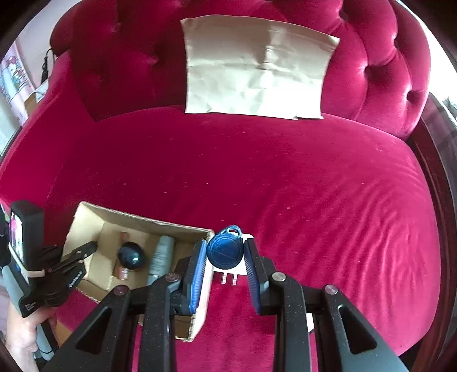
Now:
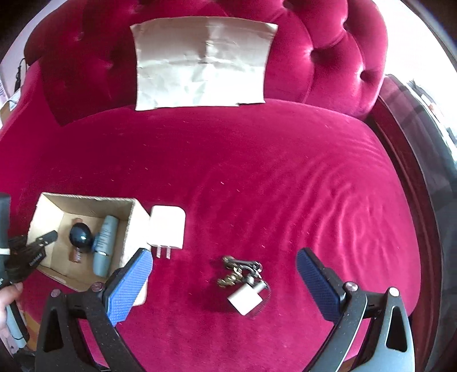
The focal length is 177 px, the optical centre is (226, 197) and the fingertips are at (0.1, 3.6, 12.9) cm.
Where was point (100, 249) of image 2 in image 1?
[155, 272]
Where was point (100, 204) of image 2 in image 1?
[158, 226]
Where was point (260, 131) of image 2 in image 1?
[320, 151]
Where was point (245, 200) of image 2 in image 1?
[308, 227]
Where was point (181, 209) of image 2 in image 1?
[249, 234]
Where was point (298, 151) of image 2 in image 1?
[355, 177]
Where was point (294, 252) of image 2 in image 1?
[346, 280]
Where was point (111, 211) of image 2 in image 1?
[169, 232]
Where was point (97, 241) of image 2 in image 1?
[153, 264]
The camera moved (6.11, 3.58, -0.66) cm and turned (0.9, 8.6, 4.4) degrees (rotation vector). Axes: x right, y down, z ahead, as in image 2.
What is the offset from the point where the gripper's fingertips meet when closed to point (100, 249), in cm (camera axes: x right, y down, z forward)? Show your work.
Match in image 1: (155, 272)
Lens distortion: noticeable, but triangulation still works here
Without the rotation = (155, 272) rotated by (-0.9, -8.6, -4.4) degrees = (128, 288)
Parallax in y = 288 − 249 = 39 px
Pixels from centre = 288 − 197 = 91 px
Depth = (focal length × move down − pixels from centre × move ahead) / parallax = (177 × 3.58 − 91 × (-0.66)) / 39 = (633.66 − (-60.06)) / 39 = 693.72 / 39 = 17.8 cm
Right of the camera ≈ -16.4 cm
Down from the camera ≈ 6.7 cm
From the fingertips = (right, down, depth) − fingertips = (-16.4, 6.7, 17.8) − (0.1, 3.6, 12.9) = (-16.5, 3.1, 4.9) cm
Would closing now pinch that exact spot? no
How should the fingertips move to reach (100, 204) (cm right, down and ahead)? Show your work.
Match in image 1: (158, 226)
Lens distortion: noticeable, but triangulation still works here
Without the rotation = (158, 226) rotated by (-0.9, -8.6, -4.4) degrees = (128, 238)
Parallax in y = 238 − 204 = 34 px
Pixels from centre = 238 − 197 = 41 px
Depth = (focal length × move down − pixels from centre × move ahead) / parallax = (177 × 3.58 − 41 × (-0.66)) / 34 = (633.66 − (-27.06)) / 34 = 660.72 / 34 = 19.4 cm
Right of the camera ≈ -17.1 cm
Down from the camera ≈ 1.0 cm
From the fingertips = (right, down, depth) − fingertips = (-17.1, 1.0, 19.4) − (0.1, 3.6, 12.9) = (-17.2, -2.6, 6.5) cm
Would closing now pinch that exact spot? no
